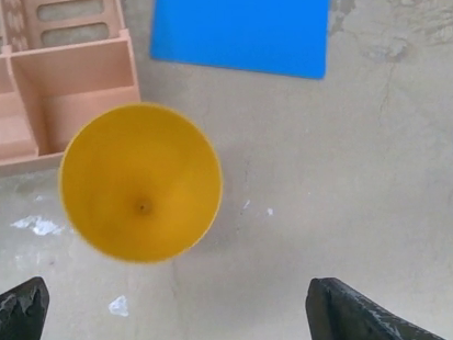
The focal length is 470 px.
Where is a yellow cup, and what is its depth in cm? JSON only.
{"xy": [142, 167], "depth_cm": 31.4}
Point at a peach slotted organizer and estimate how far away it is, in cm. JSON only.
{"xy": [6, 55], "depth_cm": 31.5}
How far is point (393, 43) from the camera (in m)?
0.446
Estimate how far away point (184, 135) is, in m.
0.262
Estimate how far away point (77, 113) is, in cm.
40.2
